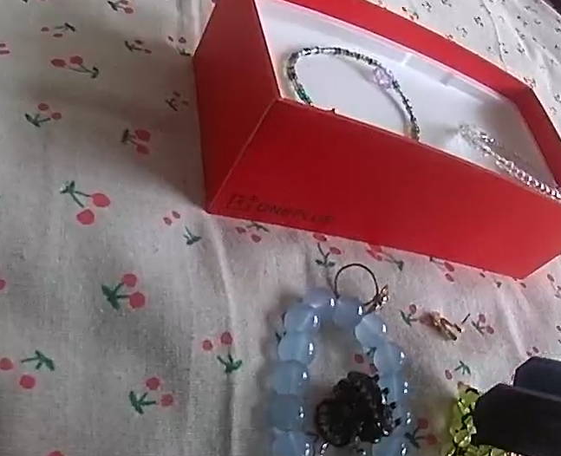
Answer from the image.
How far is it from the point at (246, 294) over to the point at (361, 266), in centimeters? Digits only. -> 5.3
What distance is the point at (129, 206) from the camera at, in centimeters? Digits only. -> 16.4
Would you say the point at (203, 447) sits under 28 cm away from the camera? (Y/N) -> Y.
